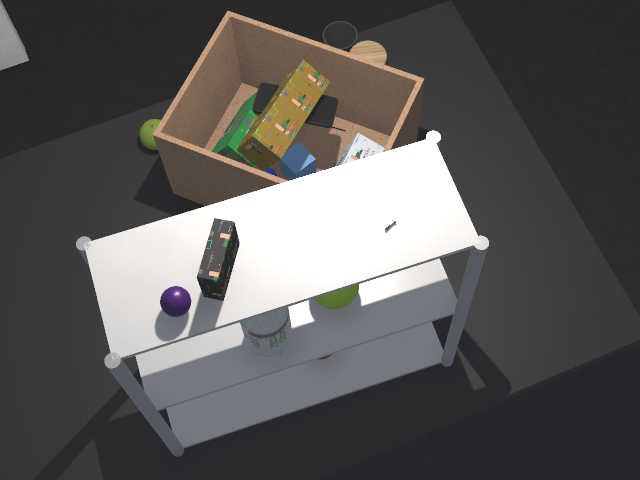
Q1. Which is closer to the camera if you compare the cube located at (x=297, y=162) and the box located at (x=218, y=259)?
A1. Pretty sure it's the box.

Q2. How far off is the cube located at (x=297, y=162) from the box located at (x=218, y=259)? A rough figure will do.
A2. Roughly 0.7 m in a straight line.

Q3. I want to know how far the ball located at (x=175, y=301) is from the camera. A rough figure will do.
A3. 1.2 m from the camera.

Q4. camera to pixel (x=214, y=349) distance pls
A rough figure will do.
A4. Depth: 1.5 m.

